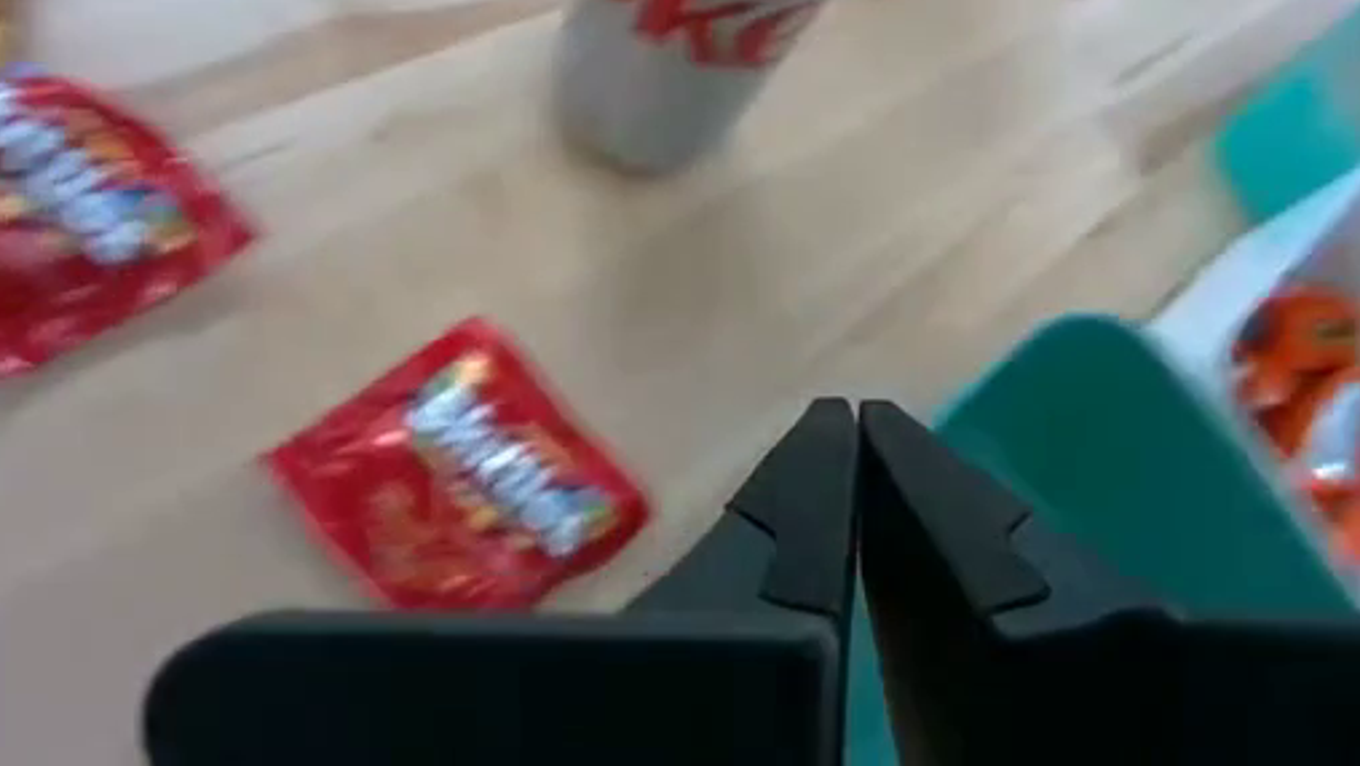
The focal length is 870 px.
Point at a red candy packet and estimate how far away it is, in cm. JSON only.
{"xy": [469, 502], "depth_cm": 22.9}
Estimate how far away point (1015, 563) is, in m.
0.066
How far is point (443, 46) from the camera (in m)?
0.279
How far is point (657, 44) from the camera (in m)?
0.229
